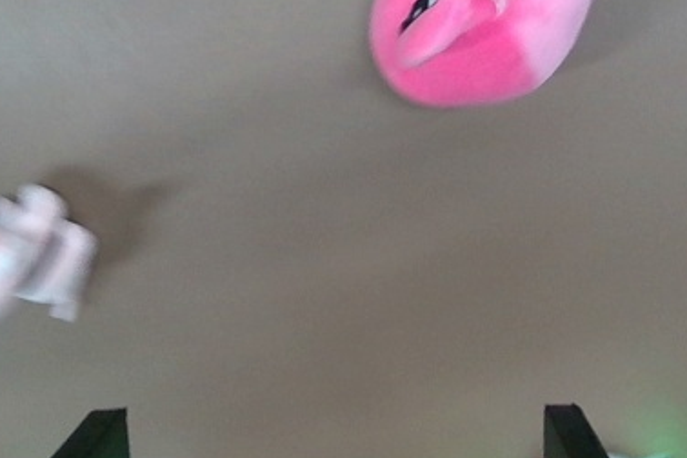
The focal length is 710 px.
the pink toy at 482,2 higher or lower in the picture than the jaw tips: Higher
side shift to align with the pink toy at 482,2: Right by 80 millimetres
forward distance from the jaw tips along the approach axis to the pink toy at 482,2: 325 millimetres
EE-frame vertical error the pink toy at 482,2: Up by 129 millimetres
